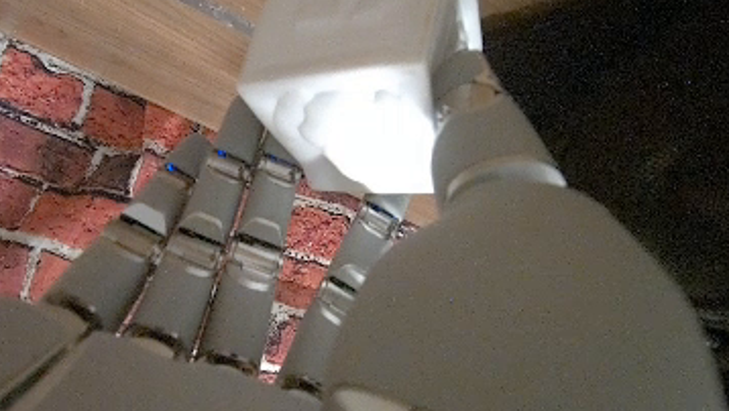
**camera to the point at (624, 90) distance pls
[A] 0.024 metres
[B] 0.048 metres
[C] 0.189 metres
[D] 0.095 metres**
C

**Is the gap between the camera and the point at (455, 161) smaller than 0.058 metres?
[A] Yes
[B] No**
B

